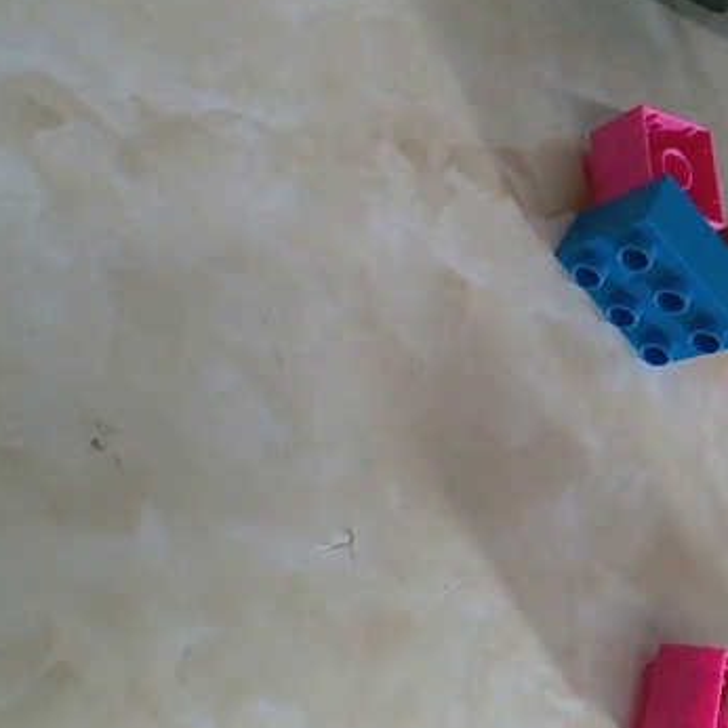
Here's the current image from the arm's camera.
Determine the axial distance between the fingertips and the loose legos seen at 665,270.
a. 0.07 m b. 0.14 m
b
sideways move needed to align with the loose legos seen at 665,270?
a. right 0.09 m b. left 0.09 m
a
